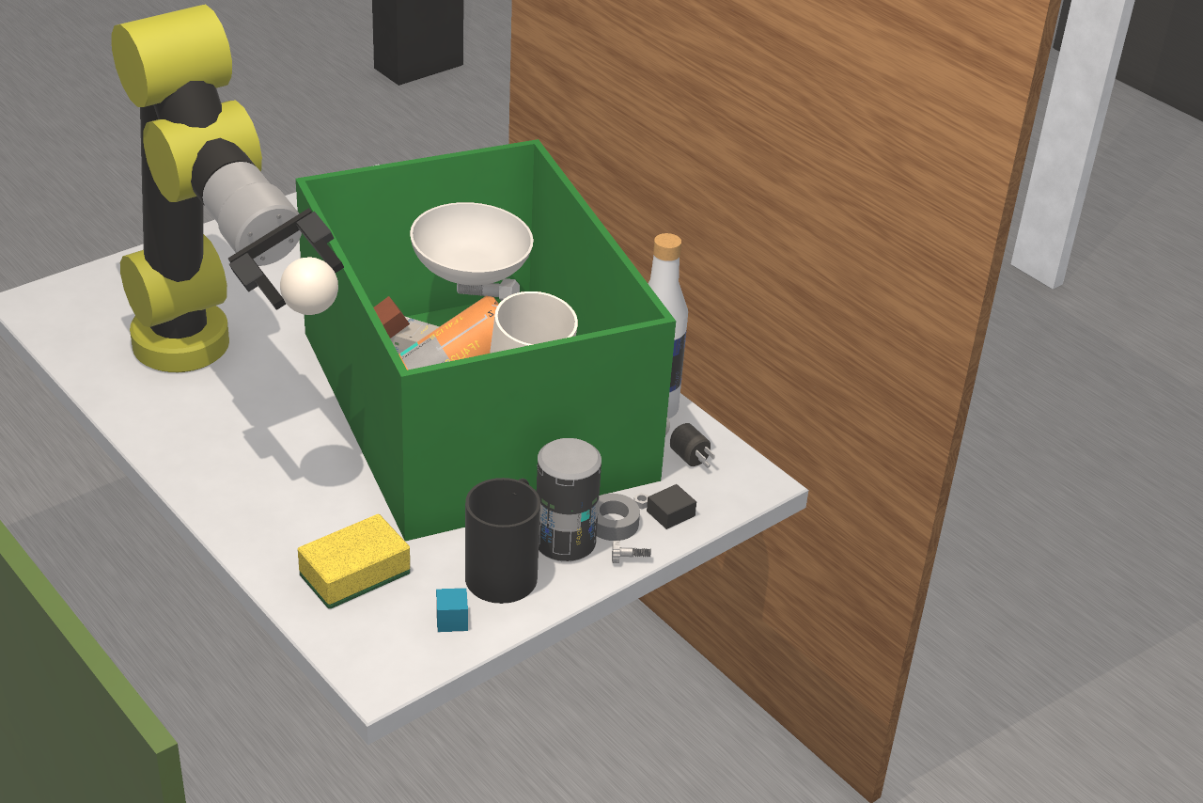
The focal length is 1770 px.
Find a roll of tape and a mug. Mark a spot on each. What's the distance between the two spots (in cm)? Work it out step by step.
Roll of tape: pixel (621, 509), depth ≈ 193.3 cm
Mug: pixel (499, 547), depth ≈ 177.4 cm
Offset across the image ≈ 12.8 cm
Depth offset = 193.3 - 177.4 = 15.9 cm
Total distance = √(offset across the image² + depth offset²) = √(12.8² + 15.9²) = 20.4 cm
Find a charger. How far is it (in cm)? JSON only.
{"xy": [691, 445], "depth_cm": 198.9}
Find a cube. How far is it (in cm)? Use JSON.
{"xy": [391, 317], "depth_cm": 207.0}
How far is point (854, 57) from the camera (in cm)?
202.7
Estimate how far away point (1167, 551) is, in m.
3.008
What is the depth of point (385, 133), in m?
3.995
